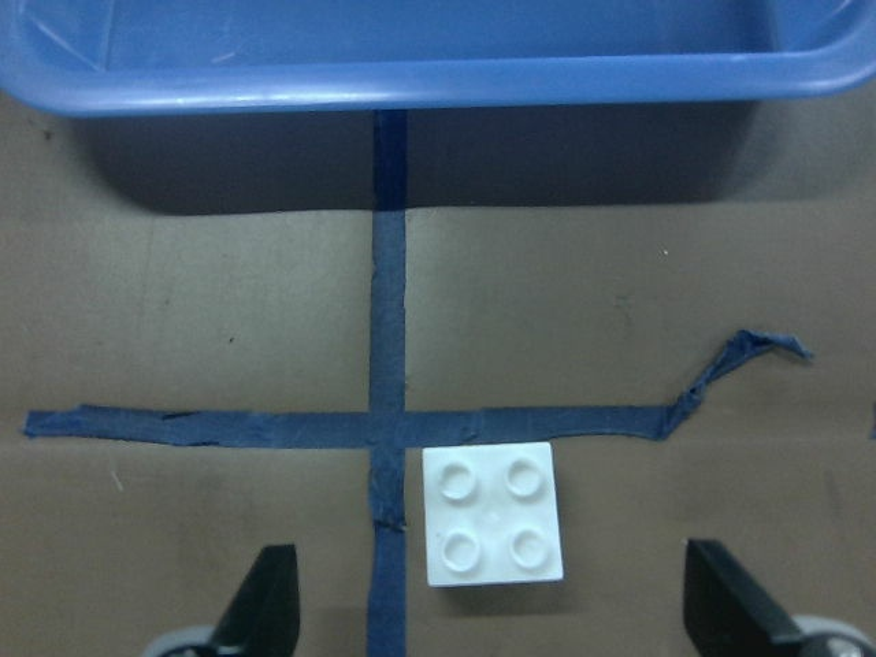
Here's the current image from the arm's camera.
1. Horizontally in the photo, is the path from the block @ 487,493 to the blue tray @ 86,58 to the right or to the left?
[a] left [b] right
a
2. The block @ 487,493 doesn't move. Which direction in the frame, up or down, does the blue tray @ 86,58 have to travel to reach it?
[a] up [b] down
b
